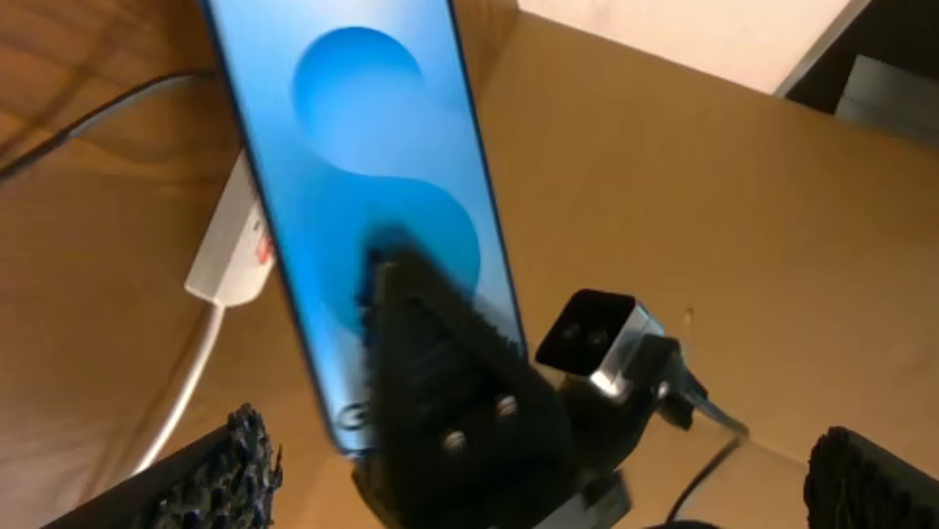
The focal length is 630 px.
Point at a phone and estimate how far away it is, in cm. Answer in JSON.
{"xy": [328, 4], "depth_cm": 18.5}
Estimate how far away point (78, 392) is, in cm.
36.5
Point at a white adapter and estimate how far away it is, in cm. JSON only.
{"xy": [233, 264], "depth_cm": 41.9}
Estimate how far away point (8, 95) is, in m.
0.261
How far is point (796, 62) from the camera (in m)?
0.695
